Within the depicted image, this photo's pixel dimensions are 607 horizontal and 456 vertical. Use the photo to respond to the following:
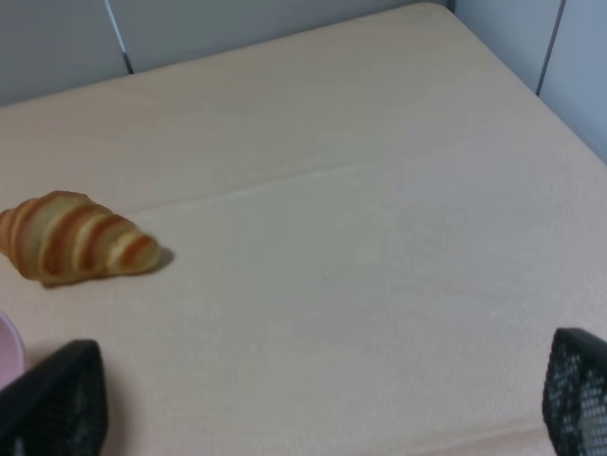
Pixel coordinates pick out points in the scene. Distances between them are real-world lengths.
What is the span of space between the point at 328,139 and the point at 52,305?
282 millimetres

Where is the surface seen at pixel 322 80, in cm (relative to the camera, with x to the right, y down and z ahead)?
(2.3, -16.2, 61.2)

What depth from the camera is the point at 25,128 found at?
23.76 inches

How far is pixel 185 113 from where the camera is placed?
0.597 metres

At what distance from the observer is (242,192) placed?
51.4 centimetres

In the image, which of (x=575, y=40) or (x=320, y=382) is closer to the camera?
(x=320, y=382)

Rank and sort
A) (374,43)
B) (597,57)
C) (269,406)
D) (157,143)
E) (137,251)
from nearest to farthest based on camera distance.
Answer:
1. (269,406)
2. (137,251)
3. (597,57)
4. (157,143)
5. (374,43)

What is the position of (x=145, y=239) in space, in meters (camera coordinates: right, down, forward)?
(-0.124, 0.006, 0.457)

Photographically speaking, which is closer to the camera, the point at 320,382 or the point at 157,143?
the point at 320,382

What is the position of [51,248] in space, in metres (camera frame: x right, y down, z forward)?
(-0.192, 0.013, 0.442)

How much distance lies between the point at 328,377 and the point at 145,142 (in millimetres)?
314

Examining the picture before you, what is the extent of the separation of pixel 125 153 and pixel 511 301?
37.8 centimetres

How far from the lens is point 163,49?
25.80 inches

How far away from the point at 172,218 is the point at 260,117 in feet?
0.491

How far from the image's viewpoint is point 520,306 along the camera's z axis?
1.350ft

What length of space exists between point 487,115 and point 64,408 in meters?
0.528

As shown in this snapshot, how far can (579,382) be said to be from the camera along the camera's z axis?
0.309ft

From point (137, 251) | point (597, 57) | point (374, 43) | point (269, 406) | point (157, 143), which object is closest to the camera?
point (269, 406)

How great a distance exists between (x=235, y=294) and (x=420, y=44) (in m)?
0.371

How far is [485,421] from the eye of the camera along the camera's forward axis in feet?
1.185

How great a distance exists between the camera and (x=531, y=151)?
51.2cm

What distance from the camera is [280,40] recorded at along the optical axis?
2.200ft

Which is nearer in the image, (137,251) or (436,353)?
(436,353)
